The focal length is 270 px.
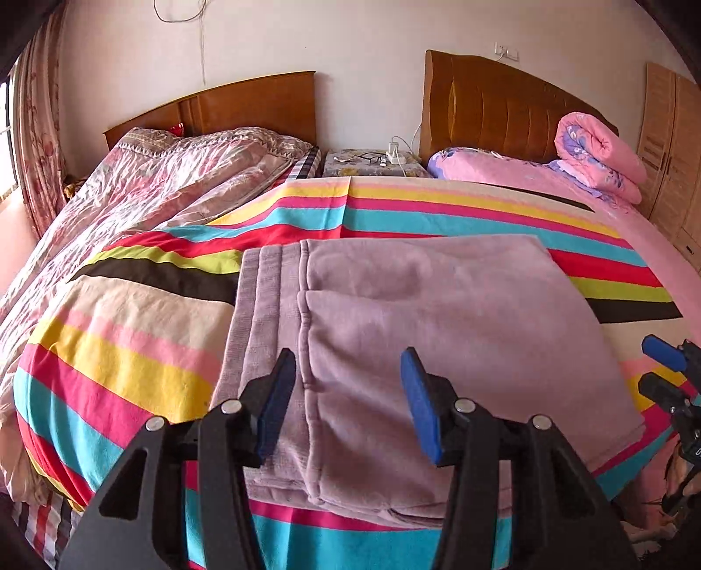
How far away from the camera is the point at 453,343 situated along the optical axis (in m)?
0.17

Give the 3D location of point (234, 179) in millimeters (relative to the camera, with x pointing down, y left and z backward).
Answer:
(-414, 437, -900)

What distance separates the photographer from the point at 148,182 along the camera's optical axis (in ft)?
3.25

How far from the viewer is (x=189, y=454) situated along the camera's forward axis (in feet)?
0.20

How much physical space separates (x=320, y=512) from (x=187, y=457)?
12.0 cm

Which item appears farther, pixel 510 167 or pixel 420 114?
pixel 420 114

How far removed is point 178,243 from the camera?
0.37 meters

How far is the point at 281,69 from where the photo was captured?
1075mm

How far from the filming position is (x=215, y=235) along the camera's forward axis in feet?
1.36

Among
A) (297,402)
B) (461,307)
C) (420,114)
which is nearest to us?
(297,402)

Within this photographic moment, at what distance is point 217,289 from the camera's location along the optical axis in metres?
0.27

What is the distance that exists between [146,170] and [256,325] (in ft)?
4.64

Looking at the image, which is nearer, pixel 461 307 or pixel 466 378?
pixel 466 378

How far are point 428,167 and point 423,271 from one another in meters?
1.31

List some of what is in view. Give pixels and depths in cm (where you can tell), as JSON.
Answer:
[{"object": "pink rolled quilt", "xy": [600, 154]}, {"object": "striped blanket", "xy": [132, 333], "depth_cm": 20.6}, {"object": "crumpled floral quilt", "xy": [154, 184], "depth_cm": 98.5}, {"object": "nightstand", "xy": [373, 162], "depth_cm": 122.8}, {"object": "mauve pants", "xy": [421, 333], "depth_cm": 17.9}, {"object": "wardrobe", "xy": [670, 145]}]

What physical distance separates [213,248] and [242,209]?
194mm

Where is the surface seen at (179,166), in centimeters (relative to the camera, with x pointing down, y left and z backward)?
(-58.4, 81.7, -101.5)

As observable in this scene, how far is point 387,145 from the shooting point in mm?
1427
